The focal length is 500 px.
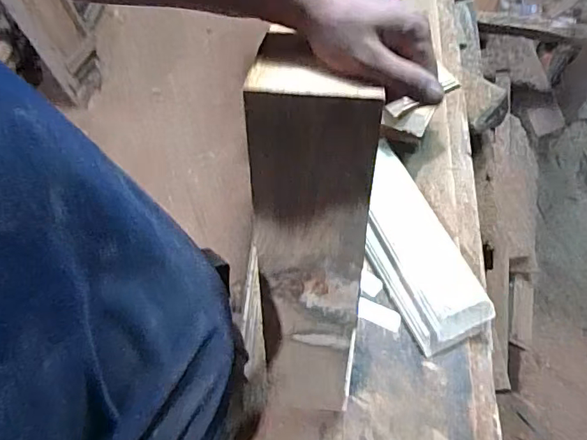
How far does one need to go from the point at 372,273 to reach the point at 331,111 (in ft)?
1.854

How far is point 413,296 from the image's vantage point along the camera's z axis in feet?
2.615

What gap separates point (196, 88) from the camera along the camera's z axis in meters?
1.954

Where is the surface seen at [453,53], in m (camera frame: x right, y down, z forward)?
(0.379, -0.394, 1.170)

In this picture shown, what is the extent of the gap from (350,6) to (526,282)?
1346mm

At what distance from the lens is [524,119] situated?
5.395ft

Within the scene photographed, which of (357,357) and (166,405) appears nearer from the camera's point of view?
(166,405)

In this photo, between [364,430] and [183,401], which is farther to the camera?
[364,430]

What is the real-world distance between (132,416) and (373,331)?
21.02 inches

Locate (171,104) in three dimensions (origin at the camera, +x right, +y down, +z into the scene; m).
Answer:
(-0.475, -0.448, 1.954)

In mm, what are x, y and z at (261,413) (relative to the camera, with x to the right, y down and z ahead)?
(-48, 297, 766)

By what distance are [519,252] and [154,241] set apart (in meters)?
1.326

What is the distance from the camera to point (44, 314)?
26.5 centimetres

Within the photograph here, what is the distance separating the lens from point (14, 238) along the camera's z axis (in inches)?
9.72

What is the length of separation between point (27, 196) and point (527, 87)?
5.537 feet

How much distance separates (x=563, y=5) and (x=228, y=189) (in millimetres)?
1658

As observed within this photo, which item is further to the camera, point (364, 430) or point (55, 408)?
point (364, 430)

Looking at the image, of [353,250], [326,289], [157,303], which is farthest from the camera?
[326,289]

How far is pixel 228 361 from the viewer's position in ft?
1.506

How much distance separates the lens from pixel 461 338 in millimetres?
800

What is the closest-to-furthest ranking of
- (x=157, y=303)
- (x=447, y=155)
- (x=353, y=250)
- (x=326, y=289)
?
(x=157, y=303) → (x=353, y=250) → (x=326, y=289) → (x=447, y=155)

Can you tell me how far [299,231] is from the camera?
473 millimetres

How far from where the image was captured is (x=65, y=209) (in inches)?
11.24
